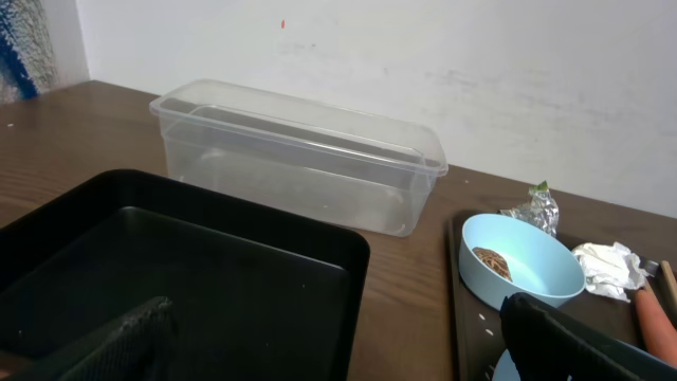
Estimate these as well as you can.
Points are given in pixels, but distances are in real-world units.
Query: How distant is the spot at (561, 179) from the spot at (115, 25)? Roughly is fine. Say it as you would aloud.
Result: eighty-two centimetres
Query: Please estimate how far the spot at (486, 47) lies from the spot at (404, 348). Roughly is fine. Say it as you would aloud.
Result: forty-five centimetres
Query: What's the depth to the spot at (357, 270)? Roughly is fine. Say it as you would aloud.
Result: thirty-two centimetres
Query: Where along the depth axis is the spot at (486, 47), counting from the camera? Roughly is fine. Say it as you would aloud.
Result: fifty-one centimetres
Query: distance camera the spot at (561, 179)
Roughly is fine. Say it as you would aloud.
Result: sixty centimetres
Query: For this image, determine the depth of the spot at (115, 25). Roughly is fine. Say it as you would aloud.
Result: fifty-nine centimetres
